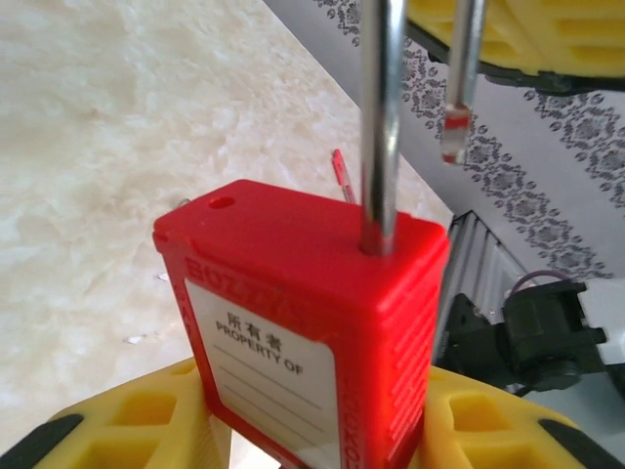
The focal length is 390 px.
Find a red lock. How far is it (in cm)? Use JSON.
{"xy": [311, 329], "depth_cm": 5.1}
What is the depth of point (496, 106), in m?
0.573
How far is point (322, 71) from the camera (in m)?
0.593
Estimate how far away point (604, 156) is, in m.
0.544
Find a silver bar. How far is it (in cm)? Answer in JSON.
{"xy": [383, 19], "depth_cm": 4.1}
